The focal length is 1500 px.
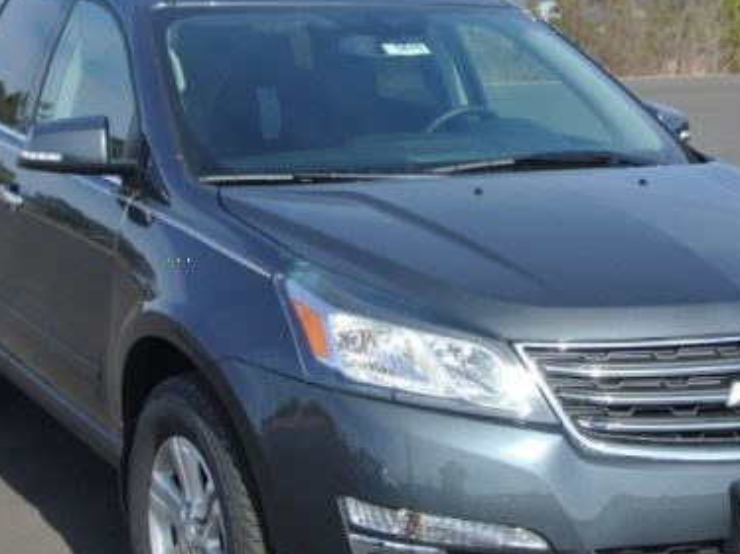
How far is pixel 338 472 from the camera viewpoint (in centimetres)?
330

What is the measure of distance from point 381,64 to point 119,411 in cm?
143

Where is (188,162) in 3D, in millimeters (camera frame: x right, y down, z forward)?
(-510, -321, 4260)

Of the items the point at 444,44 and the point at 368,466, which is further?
the point at 444,44

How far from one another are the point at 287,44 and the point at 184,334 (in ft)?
4.44

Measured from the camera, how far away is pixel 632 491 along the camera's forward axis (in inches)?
127

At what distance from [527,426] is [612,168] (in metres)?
1.55

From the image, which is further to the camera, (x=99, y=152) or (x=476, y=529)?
(x=99, y=152)

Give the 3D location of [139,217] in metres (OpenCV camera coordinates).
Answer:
(-0.65, -0.17, 4.24)

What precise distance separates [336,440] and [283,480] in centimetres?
19

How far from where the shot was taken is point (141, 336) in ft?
13.3

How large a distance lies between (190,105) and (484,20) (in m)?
1.42

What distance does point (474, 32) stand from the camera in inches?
212

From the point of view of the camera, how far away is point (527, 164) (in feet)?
14.9

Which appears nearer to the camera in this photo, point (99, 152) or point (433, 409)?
point (433, 409)

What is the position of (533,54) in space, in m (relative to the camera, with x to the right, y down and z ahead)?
(0.59, -0.81, 5.47)

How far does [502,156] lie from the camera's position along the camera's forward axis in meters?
4.59

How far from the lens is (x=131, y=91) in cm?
461

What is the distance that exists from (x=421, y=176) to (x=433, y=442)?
1.29 m

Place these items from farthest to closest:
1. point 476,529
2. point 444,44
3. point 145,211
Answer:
1. point 444,44
2. point 145,211
3. point 476,529

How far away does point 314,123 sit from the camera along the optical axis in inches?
180

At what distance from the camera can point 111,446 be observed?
177 inches

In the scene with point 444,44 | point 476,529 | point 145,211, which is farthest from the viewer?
point 444,44
